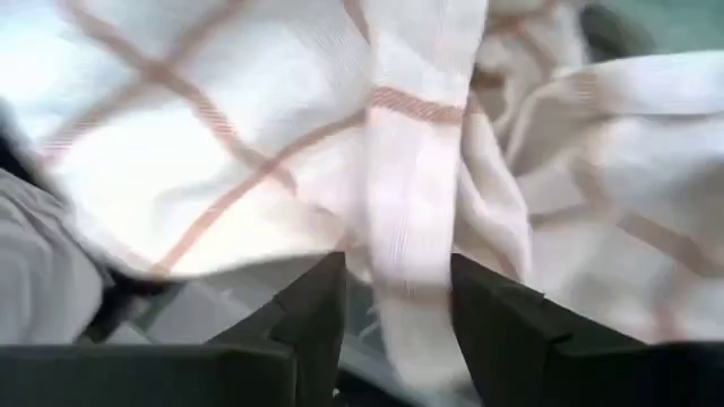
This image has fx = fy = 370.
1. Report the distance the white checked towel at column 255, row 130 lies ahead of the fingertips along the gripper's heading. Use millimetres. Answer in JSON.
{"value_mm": 39}
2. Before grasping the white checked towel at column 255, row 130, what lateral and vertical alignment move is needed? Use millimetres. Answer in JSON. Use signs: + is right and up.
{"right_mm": -51, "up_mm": 34}
